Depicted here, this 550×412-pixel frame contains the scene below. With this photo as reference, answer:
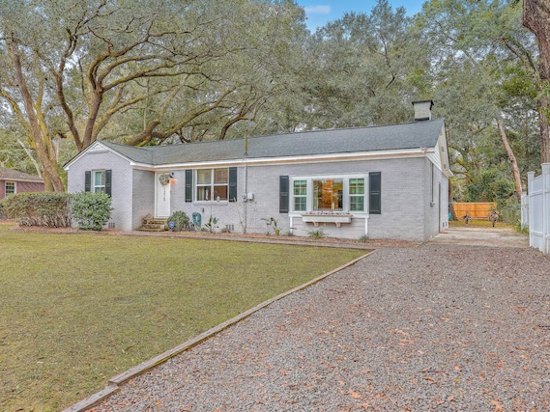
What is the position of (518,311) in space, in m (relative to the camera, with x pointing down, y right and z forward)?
(1.22, 2.81, 4.15)

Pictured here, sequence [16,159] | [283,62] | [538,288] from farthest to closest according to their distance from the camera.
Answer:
[16,159] → [283,62] → [538,288]

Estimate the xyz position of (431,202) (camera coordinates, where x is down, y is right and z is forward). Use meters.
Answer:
(-0.13, 5.41, 12.34)

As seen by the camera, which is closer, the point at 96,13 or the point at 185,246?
the point at 185,246

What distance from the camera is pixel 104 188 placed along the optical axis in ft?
49.1

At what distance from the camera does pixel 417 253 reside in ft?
28.1

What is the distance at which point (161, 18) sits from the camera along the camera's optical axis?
41.1 ft

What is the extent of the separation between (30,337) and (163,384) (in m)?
1.65

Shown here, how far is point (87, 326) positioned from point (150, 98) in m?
20.0

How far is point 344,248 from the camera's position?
984 cm

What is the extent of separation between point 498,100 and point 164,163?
19266 millimetres

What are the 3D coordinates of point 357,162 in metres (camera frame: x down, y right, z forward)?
(-1.42, 2.67, 11.55)

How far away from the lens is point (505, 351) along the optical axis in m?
3.03

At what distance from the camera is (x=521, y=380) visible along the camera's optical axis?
255 cm

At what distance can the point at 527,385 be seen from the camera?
2.47m

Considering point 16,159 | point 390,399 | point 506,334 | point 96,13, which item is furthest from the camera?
point 16,159

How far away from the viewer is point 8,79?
17.1 m

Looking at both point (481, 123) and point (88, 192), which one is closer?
point (88, 192)

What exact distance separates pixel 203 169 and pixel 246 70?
530 cm

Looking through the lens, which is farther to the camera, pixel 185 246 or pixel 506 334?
pixel 185 246

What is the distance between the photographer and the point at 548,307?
168 inches

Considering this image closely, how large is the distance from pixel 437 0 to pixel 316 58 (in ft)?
25.9

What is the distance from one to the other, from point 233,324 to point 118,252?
6.01m
